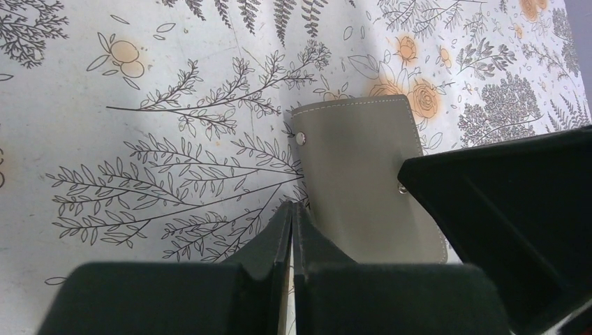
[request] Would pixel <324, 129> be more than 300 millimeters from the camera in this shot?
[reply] nope
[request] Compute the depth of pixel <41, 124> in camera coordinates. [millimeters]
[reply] 108 millimeters.
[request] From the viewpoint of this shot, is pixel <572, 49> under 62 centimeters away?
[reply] yep
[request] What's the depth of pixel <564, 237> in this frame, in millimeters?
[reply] Close to 90 millimeters.
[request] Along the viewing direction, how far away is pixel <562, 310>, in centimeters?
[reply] I'd estimate 8.9 centimeters.
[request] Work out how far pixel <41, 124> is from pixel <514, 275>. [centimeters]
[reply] Somewhere around 17.7 centimeters.
